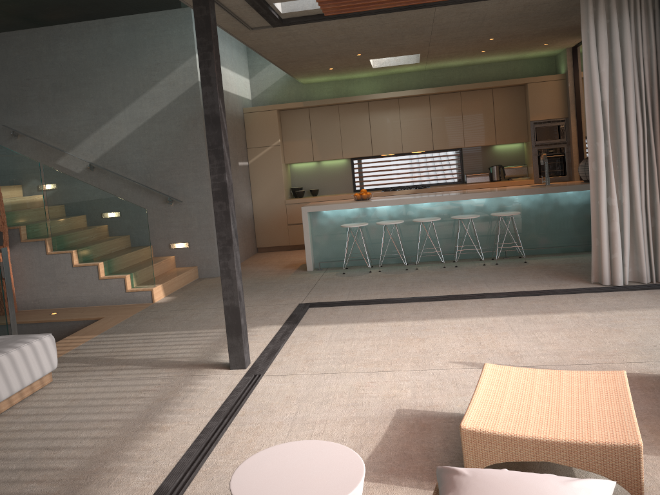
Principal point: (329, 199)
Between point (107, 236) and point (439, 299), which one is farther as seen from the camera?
point (107, 236)

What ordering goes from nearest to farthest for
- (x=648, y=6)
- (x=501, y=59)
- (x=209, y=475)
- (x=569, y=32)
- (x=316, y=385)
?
(x=209, y=475) < (x=316, y=385) < (x=648, y=6) < (x=569, y=32) < (x=501, y=59)

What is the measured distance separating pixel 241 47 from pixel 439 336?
7211 mm

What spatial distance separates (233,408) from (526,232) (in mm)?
5312

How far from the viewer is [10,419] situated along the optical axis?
12.0ft

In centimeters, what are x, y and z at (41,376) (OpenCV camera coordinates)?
(-207, 127, 409)

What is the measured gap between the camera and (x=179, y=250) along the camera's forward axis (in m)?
8.17

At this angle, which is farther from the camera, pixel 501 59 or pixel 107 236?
pixel 501 59

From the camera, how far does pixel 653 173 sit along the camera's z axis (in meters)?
5.53

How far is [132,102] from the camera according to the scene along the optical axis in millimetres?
8103

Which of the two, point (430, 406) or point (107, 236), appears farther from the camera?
point (107, 236)

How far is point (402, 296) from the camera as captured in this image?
599 cm

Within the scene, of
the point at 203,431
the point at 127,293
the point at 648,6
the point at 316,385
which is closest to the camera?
the point at 203,431

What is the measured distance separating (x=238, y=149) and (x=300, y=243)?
1.96 meters

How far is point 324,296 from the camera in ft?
20.7

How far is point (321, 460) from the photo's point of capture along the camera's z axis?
2.07 meters

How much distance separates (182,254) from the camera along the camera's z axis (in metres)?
8.16

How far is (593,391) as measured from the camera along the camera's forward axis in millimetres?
2712

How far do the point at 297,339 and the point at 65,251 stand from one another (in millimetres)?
3568

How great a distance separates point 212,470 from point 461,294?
3.61 meters

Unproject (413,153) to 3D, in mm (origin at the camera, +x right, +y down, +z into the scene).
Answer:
(1515, -846, 10339)

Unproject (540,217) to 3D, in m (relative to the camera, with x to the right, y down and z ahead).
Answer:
(2.80, 0.24, 7.59)

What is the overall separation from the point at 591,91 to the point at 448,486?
4834 mm
